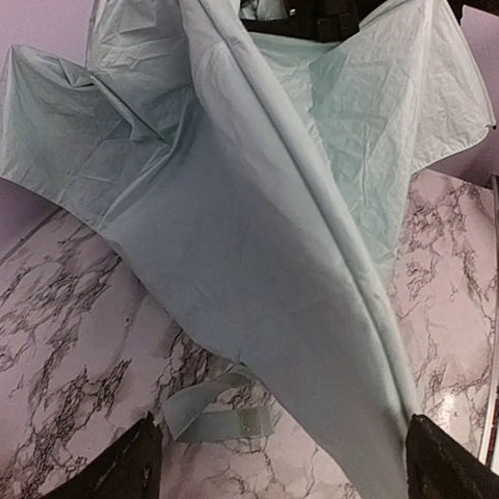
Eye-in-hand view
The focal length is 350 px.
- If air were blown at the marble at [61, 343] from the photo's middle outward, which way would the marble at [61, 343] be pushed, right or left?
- Left.
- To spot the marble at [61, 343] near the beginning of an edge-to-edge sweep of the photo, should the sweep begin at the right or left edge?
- Left.
